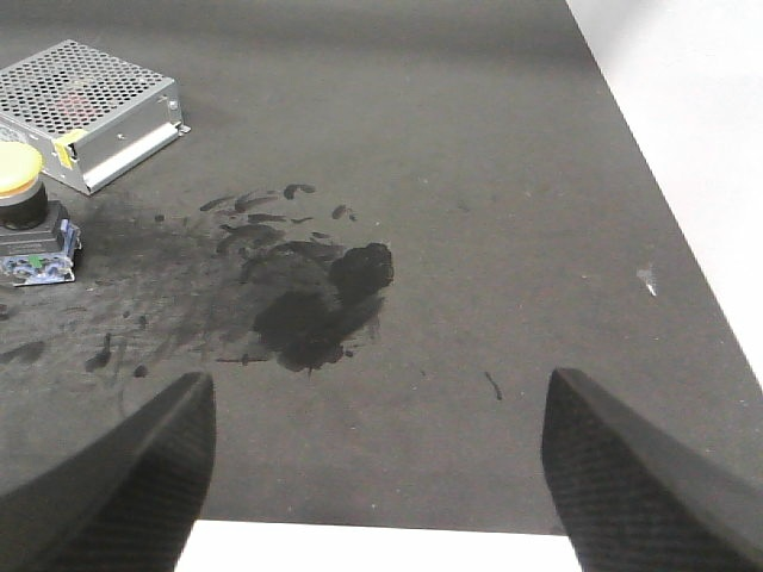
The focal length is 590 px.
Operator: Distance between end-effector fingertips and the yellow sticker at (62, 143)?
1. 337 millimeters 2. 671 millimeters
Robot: 1. 337 millimeters
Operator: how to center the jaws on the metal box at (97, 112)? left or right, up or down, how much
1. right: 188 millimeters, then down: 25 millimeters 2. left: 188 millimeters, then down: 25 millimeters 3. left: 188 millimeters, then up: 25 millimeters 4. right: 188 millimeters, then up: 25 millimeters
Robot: 3. left: 188 millimeters, then up: 25 millimeters
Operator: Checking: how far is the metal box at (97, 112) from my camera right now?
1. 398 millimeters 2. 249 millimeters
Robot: 1. 398 millimeters
